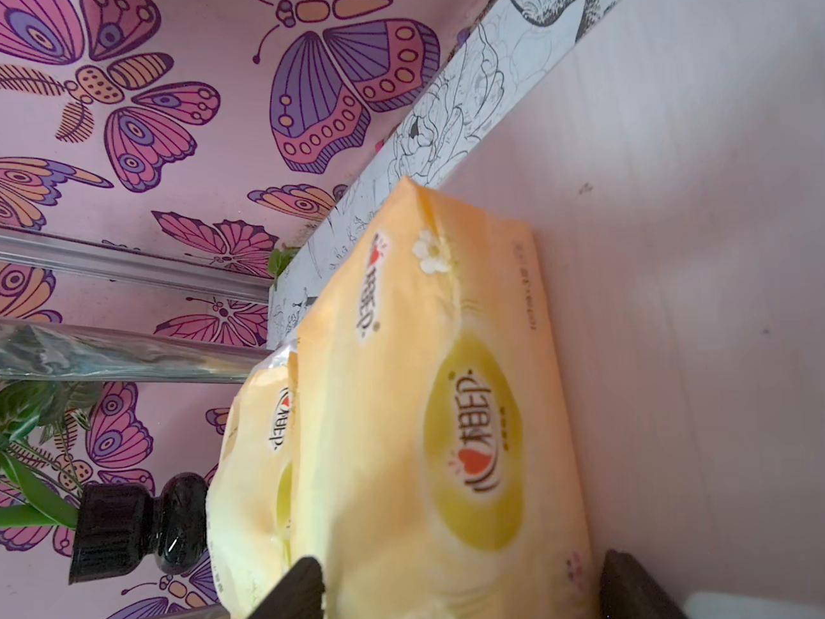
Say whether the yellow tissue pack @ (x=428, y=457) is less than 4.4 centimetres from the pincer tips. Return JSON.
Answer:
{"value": true}
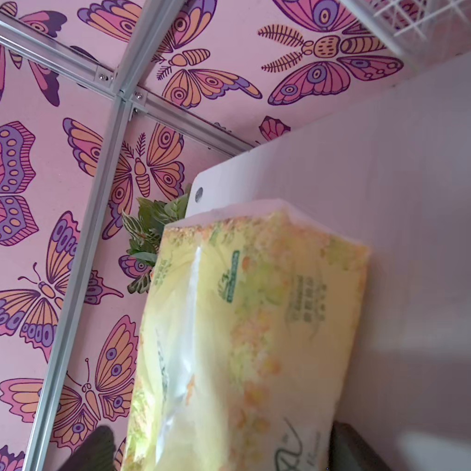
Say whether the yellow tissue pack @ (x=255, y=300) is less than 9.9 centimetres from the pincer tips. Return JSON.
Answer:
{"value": true}
